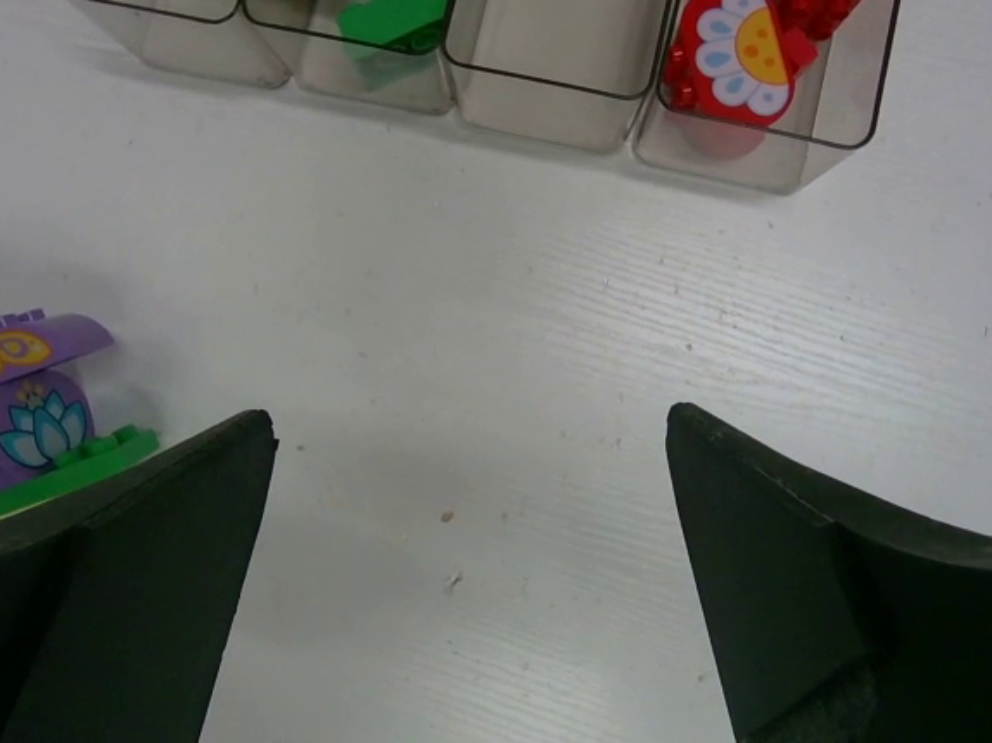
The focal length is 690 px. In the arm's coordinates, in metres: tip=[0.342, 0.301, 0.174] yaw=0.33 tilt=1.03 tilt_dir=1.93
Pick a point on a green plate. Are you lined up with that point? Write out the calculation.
Green plate: pixel (75, 463)
Spot straight below the gripper: (501, 429)
Error right in the image ≈ -0.162 m
Error up in the image ≈ -0.011 m
Image right, in the arm's axes = (cos(yaw), sin(yaw)) = (cos(0.33), sin(0.33)) = (0.946, 0.324)
Image up, in the arm's axes = (-sin(yaw), cos(yaw)) = (-0.324, 0.946)
Move = error right * image right + error up * image up = -0.162 * (0.946, 0.324) + (-0.011) * (-0.324, 0.946) = (-0.150, -0.063) m
Target = tip + move = (0.342, 0.301) + (-0.150, -0.063) = (0.192, 0.238) m
Length of the move = sqrt((-0.150)^2 + (-0.063)^2) = 0.163 m
Lined up (within 0.02 m)? 0.163 >= 0.02, so no
